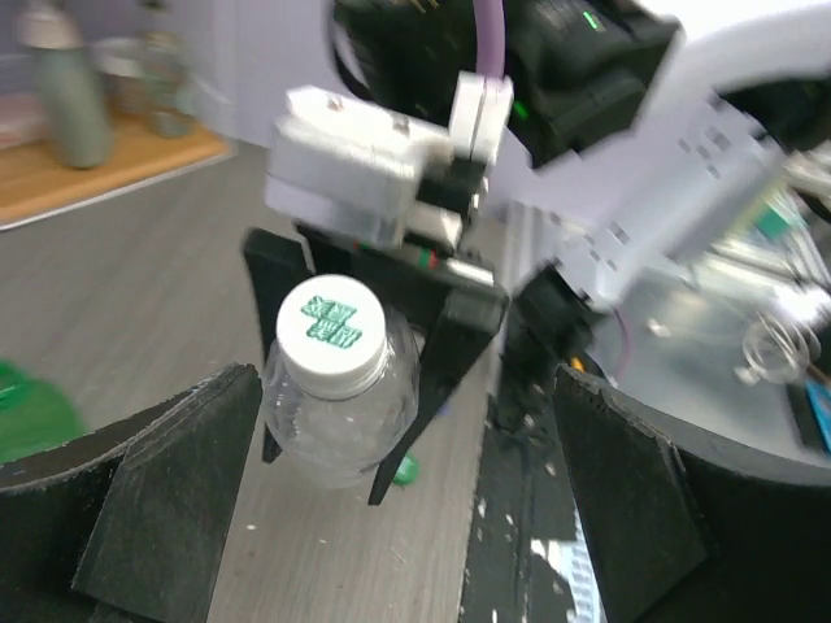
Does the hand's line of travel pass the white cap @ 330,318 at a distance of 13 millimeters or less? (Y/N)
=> N
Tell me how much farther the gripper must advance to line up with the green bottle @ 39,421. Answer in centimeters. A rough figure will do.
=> 8
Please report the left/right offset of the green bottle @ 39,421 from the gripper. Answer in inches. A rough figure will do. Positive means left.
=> 10
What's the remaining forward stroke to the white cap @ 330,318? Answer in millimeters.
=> 5
